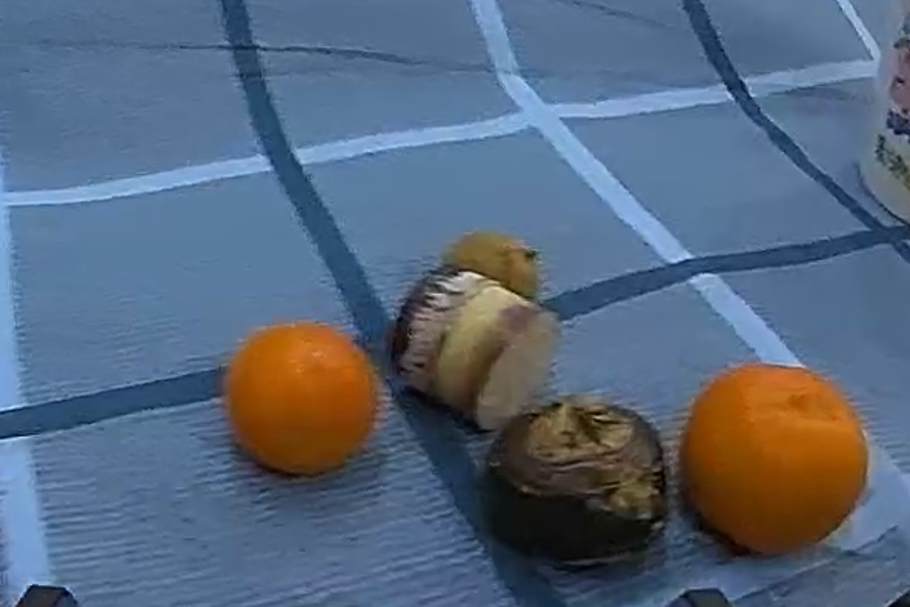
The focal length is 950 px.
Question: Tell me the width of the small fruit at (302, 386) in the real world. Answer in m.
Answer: 0.035 metres.

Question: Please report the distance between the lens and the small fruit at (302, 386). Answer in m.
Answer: 0.213 metres.

